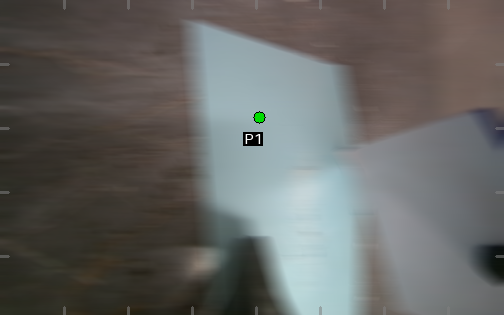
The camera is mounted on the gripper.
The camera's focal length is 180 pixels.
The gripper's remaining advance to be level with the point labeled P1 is 4.1 centimetres.
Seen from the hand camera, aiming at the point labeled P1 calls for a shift up.
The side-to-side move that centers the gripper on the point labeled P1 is 0.6 centimetres to the right.
